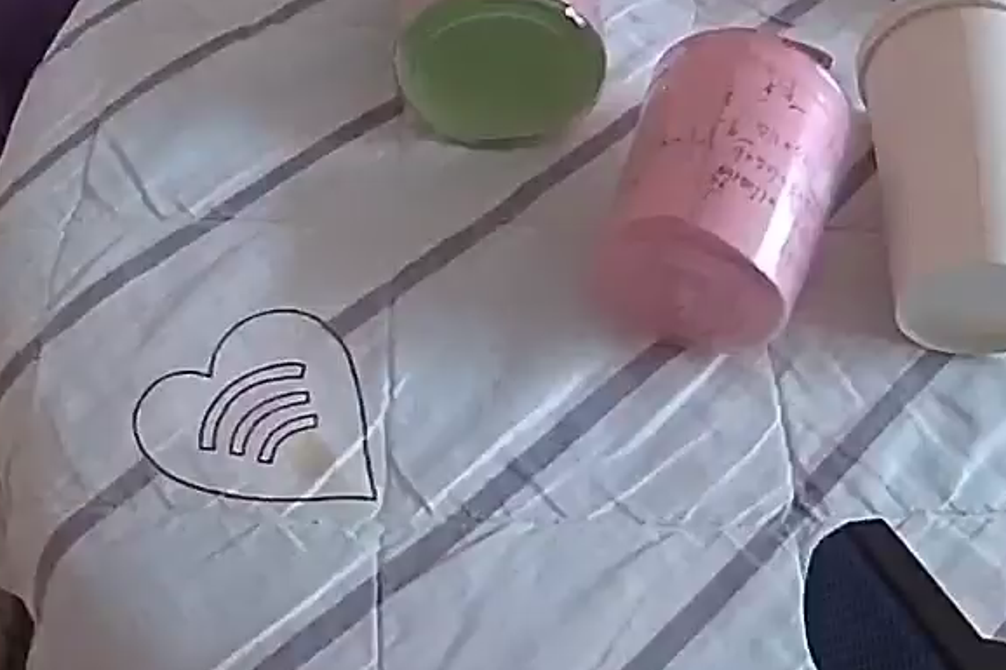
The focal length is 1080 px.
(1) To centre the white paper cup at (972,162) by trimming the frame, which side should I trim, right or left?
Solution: left
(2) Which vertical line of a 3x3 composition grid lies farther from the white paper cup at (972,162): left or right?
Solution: left
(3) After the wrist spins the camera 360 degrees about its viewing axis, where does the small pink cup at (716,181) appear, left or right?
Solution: right
